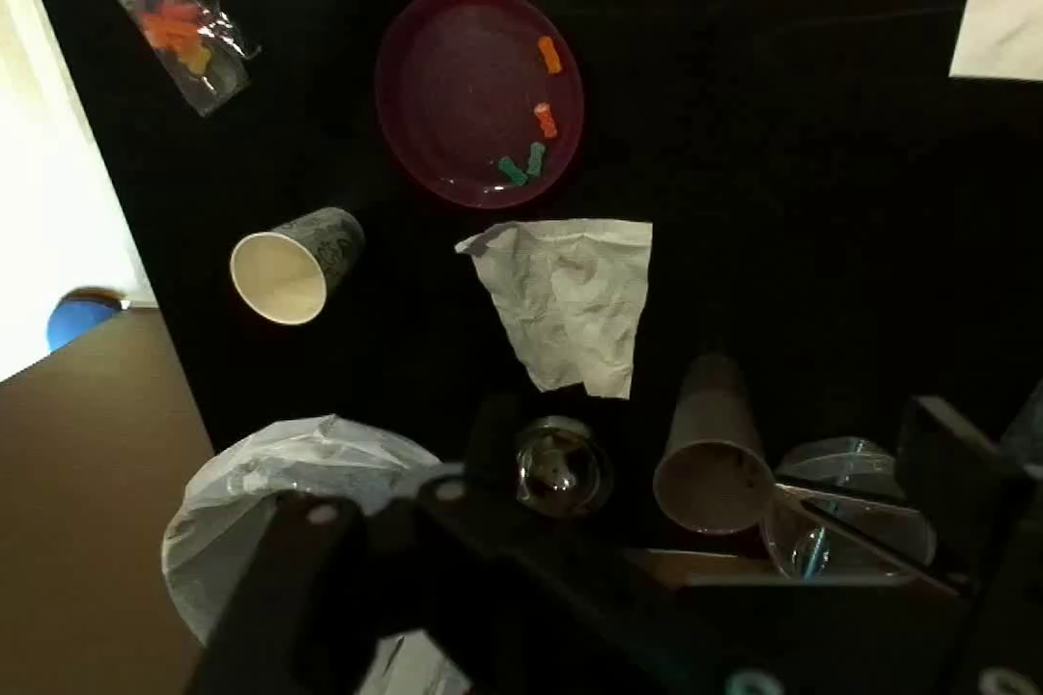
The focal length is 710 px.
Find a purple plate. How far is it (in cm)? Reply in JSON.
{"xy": [463, 78], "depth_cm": 61.7}
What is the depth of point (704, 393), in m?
0.640
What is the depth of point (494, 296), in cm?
71.1
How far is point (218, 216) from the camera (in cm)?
72.8
